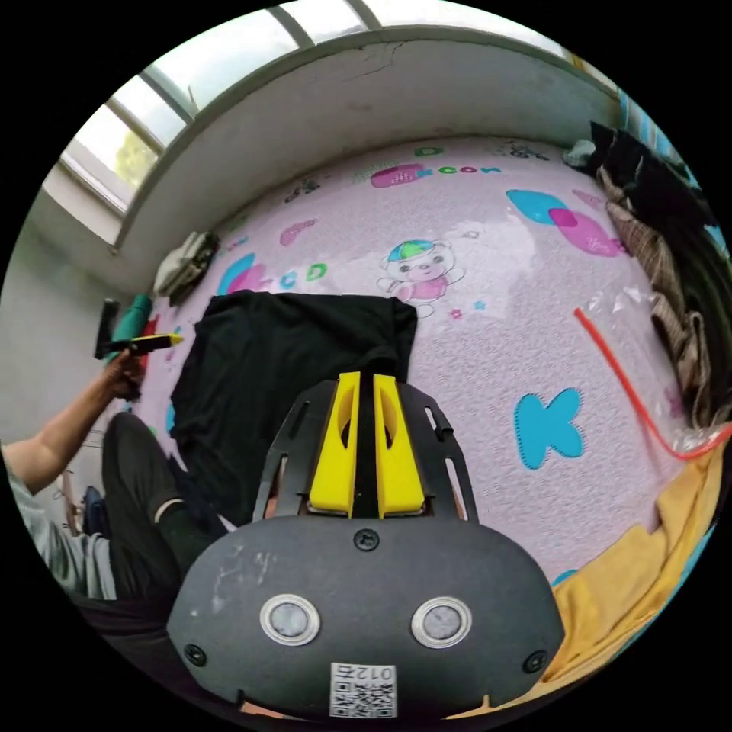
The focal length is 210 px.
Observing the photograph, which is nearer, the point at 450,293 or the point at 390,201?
the point at 450,293

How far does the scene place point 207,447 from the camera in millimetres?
336

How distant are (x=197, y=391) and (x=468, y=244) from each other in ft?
2.036

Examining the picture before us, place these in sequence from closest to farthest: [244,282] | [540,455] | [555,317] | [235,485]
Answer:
[540,455]
[555,317]
[235,485]
[244,282]

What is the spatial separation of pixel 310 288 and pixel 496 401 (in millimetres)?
349

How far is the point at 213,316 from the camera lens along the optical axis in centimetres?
43.7

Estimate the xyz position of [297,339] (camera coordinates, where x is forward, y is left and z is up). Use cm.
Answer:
(32.7, 11.0, 5.4)

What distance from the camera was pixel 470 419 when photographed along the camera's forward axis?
22.1cm

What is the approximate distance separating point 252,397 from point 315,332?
0.502 feet

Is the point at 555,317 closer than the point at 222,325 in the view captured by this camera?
Yes

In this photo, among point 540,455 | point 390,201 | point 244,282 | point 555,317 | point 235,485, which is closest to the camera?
point 540,455

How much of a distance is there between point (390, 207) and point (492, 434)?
46.5cm

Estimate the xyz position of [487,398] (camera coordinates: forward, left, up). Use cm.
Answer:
(22.1, -13.7, -2.8)

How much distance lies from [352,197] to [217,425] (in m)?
0.612

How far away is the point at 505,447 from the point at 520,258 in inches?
11.10

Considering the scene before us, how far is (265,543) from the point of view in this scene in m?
0.039

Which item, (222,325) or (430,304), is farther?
(222,325)

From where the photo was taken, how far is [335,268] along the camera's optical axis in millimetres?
366

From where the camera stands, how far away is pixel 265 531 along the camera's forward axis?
4.2 centimetres

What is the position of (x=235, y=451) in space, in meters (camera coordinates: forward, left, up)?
(0.311, 0.224, -0.132)

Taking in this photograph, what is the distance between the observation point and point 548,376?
20.2 cm

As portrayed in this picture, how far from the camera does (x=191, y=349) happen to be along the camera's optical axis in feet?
1.510

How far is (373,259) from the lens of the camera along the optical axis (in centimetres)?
34.1
